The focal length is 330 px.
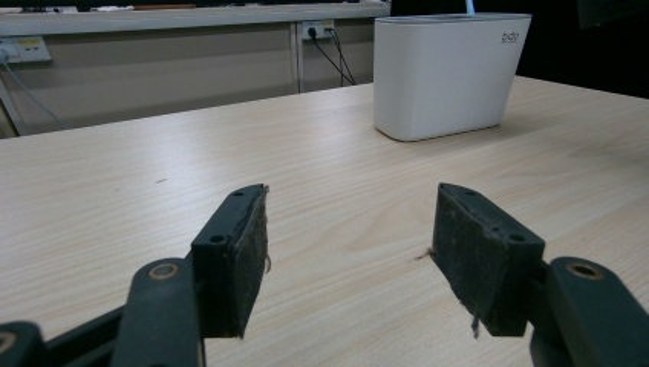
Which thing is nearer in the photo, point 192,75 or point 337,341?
point 337,341

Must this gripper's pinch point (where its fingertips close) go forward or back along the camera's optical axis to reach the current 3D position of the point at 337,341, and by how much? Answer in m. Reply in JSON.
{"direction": "forward", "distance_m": 0.032}

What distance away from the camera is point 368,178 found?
0.274 m

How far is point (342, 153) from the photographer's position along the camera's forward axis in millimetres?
317

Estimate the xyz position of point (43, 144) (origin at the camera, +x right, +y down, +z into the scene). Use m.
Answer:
(-0.304, -0.042, 0.356)

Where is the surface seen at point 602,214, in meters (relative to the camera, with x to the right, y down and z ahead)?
(0.188, 0.021, 0.223)

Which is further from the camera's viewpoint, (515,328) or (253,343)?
(253,343)

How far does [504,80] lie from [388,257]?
0.258 meters

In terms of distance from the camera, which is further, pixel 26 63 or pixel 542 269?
pixel 26 63

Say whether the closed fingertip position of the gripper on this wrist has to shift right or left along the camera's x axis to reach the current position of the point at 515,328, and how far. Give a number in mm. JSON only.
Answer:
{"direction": "right", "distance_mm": 33}

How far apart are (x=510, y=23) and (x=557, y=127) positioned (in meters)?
0.138

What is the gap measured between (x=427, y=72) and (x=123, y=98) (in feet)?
4.716

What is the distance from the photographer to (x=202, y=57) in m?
1.449

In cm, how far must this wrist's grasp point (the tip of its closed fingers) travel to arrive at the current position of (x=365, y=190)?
14.6

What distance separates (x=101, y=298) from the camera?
0.169 meters

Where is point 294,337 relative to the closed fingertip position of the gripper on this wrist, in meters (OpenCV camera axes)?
(-0.023, 0.061, 0.035)

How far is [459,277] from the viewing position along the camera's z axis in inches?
3.48

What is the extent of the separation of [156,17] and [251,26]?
0.391m

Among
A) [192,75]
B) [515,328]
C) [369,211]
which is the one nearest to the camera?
[515,328]

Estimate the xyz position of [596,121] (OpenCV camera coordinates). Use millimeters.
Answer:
(315, -72, 383)

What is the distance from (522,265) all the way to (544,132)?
0.356 metres

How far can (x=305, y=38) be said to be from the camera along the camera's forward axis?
64.13 inches

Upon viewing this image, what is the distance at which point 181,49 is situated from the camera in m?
1.397

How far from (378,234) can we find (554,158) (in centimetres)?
20.7

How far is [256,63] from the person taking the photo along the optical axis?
1.583m

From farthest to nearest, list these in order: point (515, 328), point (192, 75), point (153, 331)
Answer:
point (192, 75) → point (515, 328) → point (153, 331)

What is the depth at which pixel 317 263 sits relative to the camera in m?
0.189
